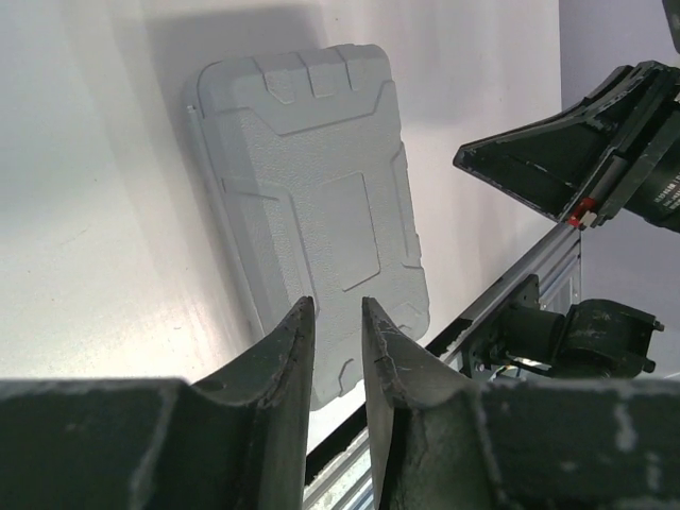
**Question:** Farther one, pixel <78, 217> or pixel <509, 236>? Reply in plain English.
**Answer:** Measured from the camera, the farther of pixel <78, 217> and pixel <509, 236> is pixel <509, 236>.

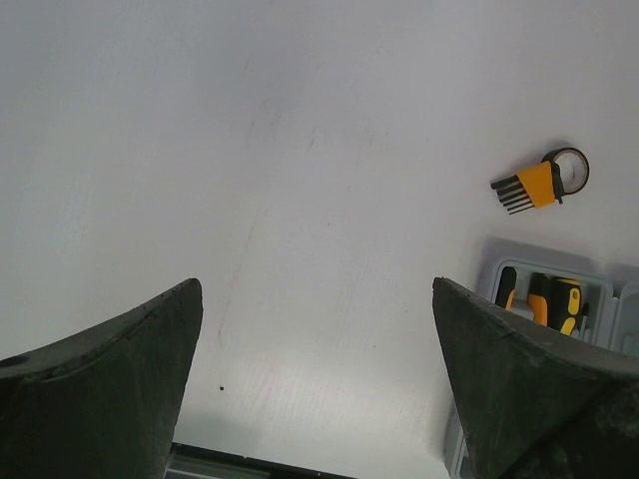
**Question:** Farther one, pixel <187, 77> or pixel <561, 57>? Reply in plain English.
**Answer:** Measured from the camera, the farther of pixel <187, 77> and pixel <561, 57> is pixel <561, 57>.

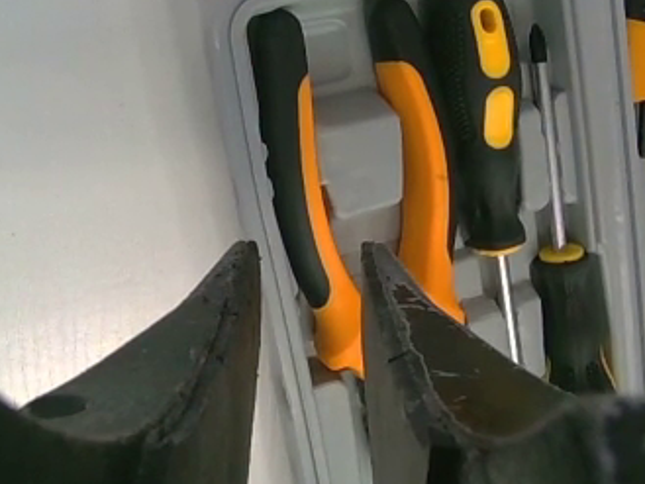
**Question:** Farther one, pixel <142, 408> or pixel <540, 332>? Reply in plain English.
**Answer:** Measured from the camera, the farther of pixel <142, 408> and pixel <540, 332> is pixel <540, 332>.

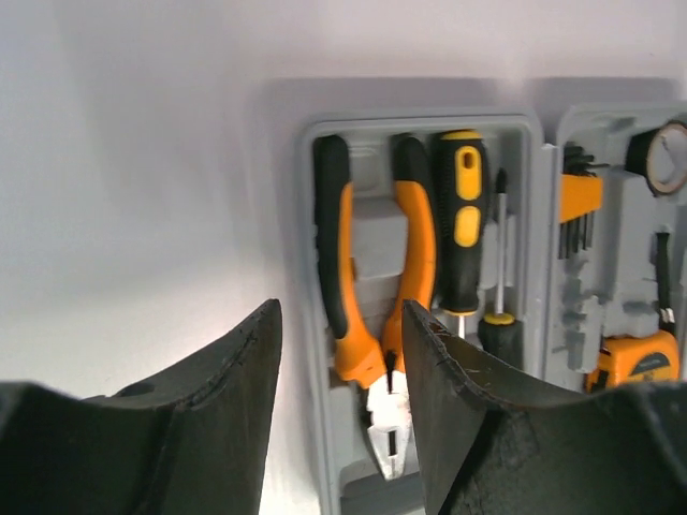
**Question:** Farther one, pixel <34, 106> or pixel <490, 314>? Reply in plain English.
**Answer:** Measured from the camera, the farther of pixel <34, 106> and pixel <490, 314> is pixel <490, 314>.

